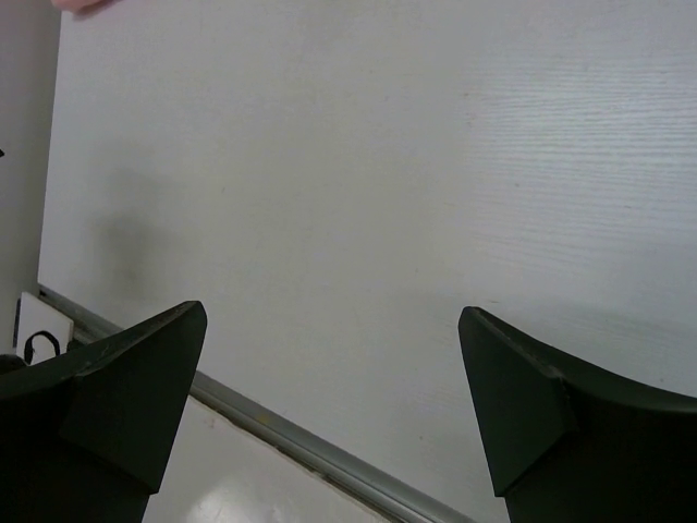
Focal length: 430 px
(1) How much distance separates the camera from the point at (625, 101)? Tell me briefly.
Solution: The depth of the point at (625, 101) is 9.9 inches.
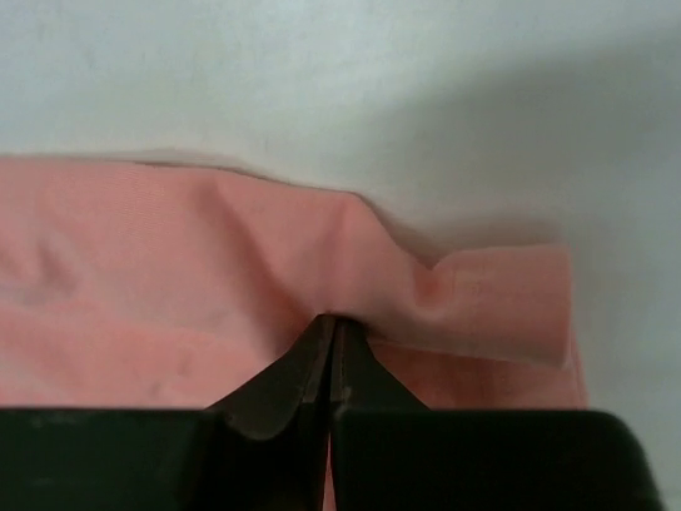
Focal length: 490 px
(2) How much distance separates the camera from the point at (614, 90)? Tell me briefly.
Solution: The depth of the point at (614, 90) is 4.3 inches.
